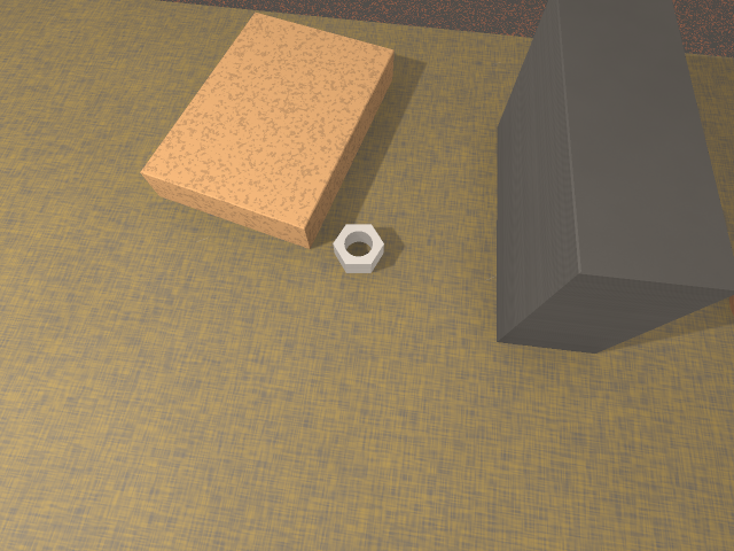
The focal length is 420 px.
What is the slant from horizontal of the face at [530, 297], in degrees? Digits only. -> 90
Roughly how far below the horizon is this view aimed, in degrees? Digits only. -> 67
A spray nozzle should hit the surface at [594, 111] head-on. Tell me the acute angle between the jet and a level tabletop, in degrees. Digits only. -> 90
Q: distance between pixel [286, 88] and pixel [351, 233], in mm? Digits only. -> 136
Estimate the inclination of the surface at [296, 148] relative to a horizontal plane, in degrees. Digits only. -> 0
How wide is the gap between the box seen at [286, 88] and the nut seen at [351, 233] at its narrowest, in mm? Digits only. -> 19
